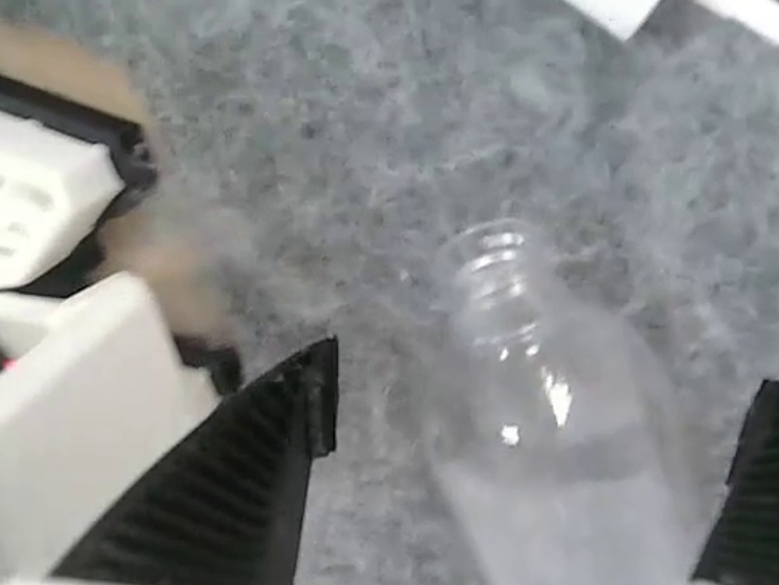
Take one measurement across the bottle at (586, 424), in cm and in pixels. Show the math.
Physical size: about 5.7 cm
Edges: (431, 465), (671, 403)
Apparent size = sqrt((671 - 431)^2 + (465 - 403)^2) = 248 px
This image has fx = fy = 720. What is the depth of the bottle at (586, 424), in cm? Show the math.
Distance from the camera = focal length * physical size / apparent size = 720 * 5.7 / 248 = 16.5 cm
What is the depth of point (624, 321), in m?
0.140
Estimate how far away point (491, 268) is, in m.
0.143
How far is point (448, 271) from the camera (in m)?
0.146
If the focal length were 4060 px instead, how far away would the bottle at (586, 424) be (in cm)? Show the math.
Distance from the camera = focal length * physical size / apparent size = 4060 * 5.7 / 248 = 93.3 cm
